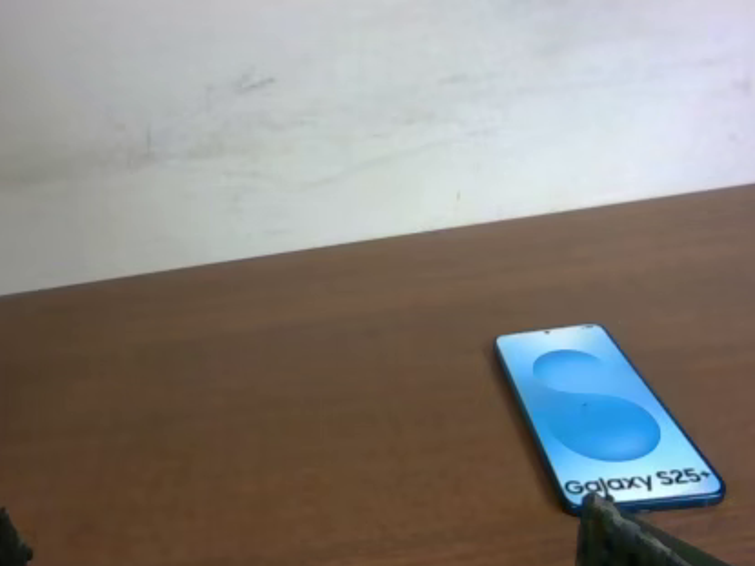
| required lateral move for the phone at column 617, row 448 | right |
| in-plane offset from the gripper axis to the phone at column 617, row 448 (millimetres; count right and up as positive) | (168, -122) |
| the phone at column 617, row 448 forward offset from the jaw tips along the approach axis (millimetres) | 181 |
